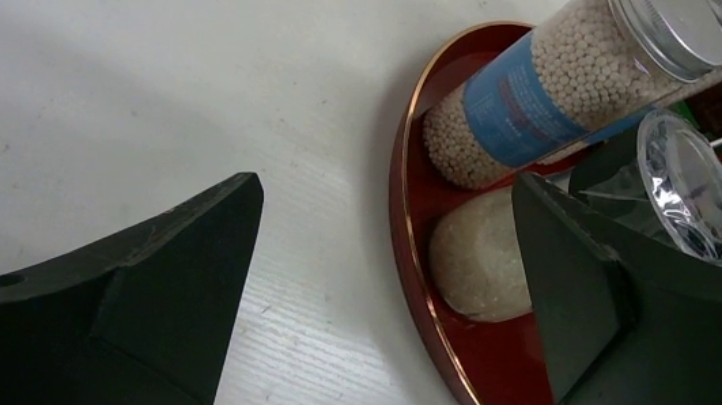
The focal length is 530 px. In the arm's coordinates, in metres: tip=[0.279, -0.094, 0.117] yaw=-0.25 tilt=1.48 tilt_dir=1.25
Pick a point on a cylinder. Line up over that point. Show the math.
Cylinder: pixel (562, 84)
Spot straight below the gripper: (243, 276)
Offset right in the picture ≈ 0.091 m
Offset up in the picture ≈ 0.074 m
Picture right, in the arm's axes = (cos(yaw), sin(yaw)) = (cos(-0.25), sin(-0.25)) = (0.969, -0.247)
Picture up, in the arm's axes = (-sin(yaw), cos(yaw)) = (0.247, 0.969)
Move = offset right · picture right + offset up · picture up = 0.091 · (0.969, -0.247) + 0.074 · (0.247, 0.969) = (0.106, 0.049) m
New position = tip + move = (0.279, -0.094) + (0.106, 0.049) = (0.385, -0.045) m
Length of the move = √(0.106² + 0.049²) = 0.117 m
Lined up before moving (within 0.02 m)? 0.117 ≥ 0.02, so no
